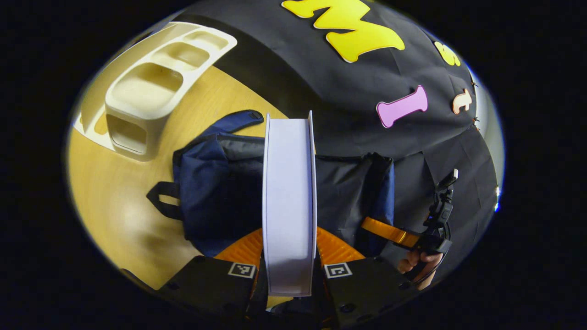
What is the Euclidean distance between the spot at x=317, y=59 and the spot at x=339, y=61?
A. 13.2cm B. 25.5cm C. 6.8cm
C. 6.8cm
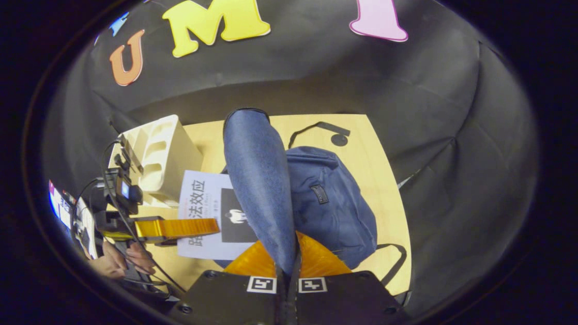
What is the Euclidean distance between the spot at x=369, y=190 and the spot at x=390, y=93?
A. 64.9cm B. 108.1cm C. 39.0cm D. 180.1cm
C. 39.0cm
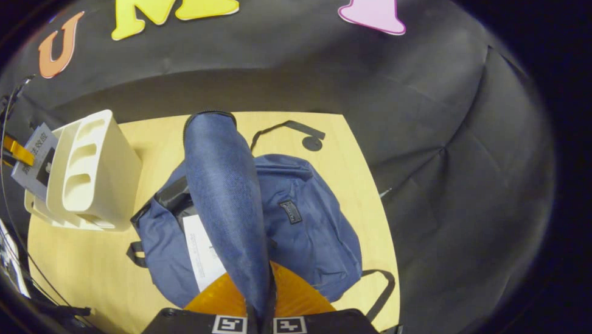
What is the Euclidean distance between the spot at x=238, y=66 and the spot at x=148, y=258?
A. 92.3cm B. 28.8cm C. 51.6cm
C. 51.6cm
